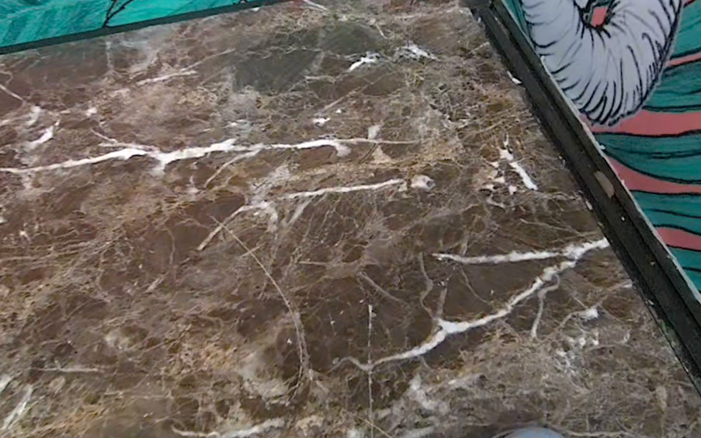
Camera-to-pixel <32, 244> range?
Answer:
13.9 inches.
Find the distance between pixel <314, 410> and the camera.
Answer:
Looks like 11.6 inches.
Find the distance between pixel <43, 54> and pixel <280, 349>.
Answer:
~12.9 inches
